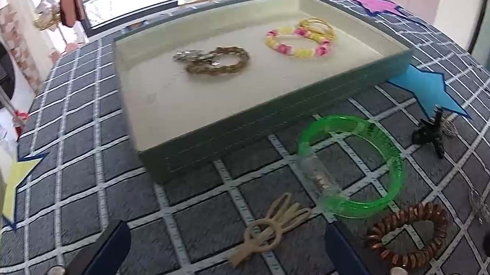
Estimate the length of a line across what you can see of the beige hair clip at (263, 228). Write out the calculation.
Physical size: about 1.9 cm
Edges: (255, 219), (278, 245)
Apparent size = sqrt((278 - 255)^2 + (245 - 219)^2) = 35 px
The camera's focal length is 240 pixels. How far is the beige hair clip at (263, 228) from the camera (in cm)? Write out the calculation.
Distance = focal length * physical size / apparent size = 240 * 1.9 / 35 = 13.0 cm
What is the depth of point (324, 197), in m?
0.124
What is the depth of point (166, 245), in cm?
12.7
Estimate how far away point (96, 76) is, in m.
0.257
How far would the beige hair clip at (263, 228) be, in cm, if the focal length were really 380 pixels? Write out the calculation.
Distance = focal length * physical size / apparent size = 380 * 1.9 / 35 = 20.6 cm
